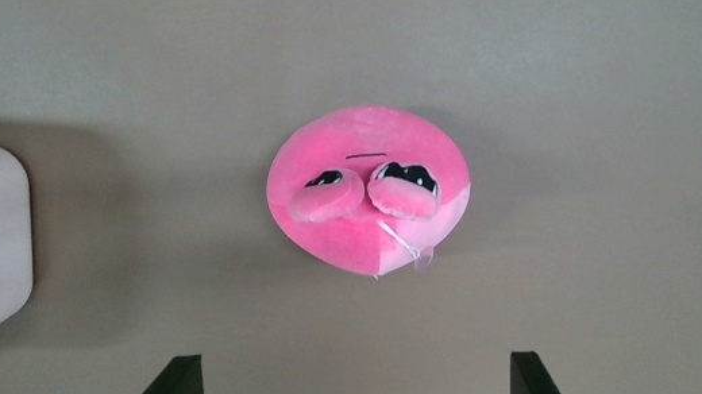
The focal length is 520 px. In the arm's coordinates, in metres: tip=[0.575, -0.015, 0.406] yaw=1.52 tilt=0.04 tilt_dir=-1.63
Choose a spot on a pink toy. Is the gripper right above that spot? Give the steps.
Pink toy: at (369, 182)
Where the gripper would land: (387, 215)
Offset right in the image ≈ -0.015 m
Offset up in the image ≈ 0.022 m
Image right, in the arm's axes = (cos(yaw), sin(yaw)) = (cos(1.52), sin(1.52)) = (0.051, 0.999)
Image up, in the arm's axes = (-sin(yaw), cos(yaw)) = (-0.999, 0.051)
Move = offset right × image right + offset up × image up = -0.015 × (0.051, 0.999) + 0.022 × (-0.999, 0.051) = (-0.023, -0.014) m
Goal = tip + move = (0.575, -0.015) + (-0.023, -0.014) = (0.552, -0.029) m
Length of the move = √((-0.023)² + (-0.014)²) = 0.027 m
Lined up (within 0.02 m)? 0.027 ≥ 0.02, so no
